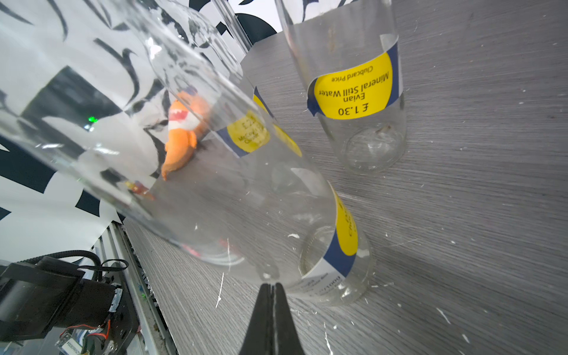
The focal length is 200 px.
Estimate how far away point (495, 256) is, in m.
0.13
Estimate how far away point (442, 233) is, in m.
0.15
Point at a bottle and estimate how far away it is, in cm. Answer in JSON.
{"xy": [344, 40], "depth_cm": 11.5}
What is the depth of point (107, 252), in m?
0.49
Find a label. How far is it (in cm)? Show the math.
Position in the image: (350, 94)
Edge pixels: (349, 68), (370, 114)
Apparent size = sqrt((370 - 349)**2 + (114 - 68)**2) = 51 px
Physical size ~ 3.6 cm
Distance from the camera = focal length * physical size / apparent size = 200 * 3.6 / 51 = 14.1 cm
